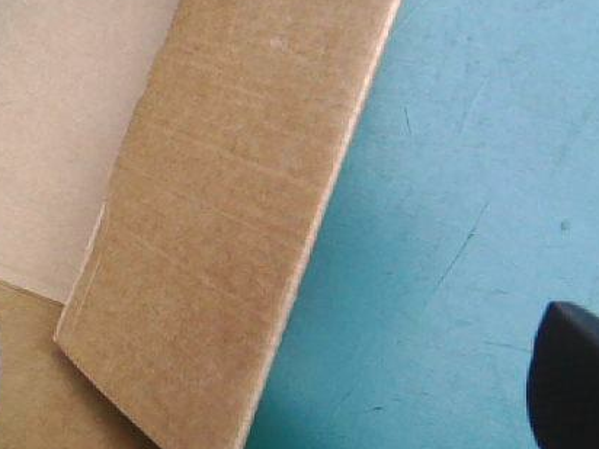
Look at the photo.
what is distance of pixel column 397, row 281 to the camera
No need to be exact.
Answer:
Close to 0.31 m.
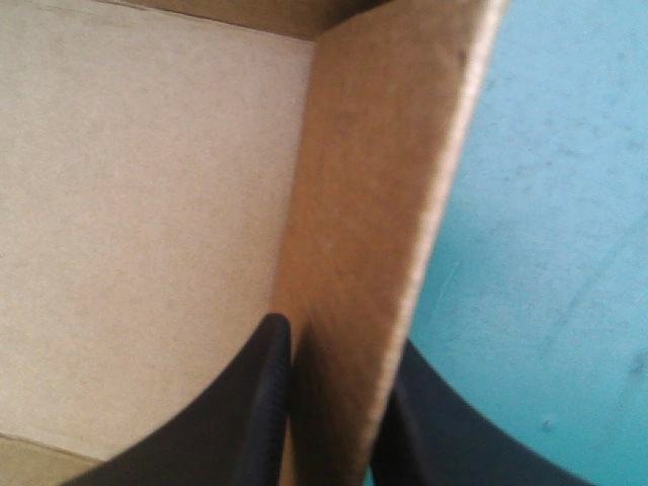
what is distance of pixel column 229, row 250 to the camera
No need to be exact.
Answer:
Close to 0.19 m.
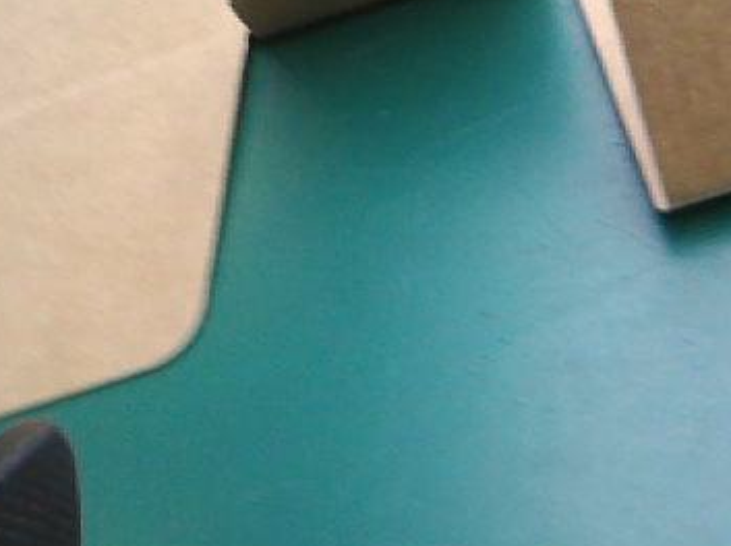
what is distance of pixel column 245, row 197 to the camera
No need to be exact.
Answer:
Close to 0.30 m.
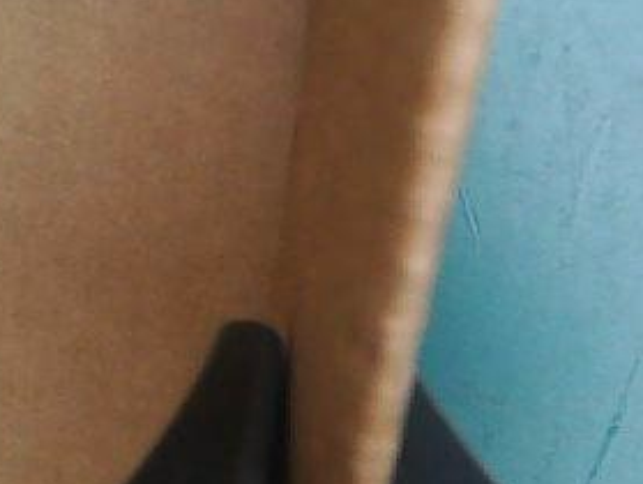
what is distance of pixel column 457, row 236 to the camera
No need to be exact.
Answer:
Close to 0.26 m.
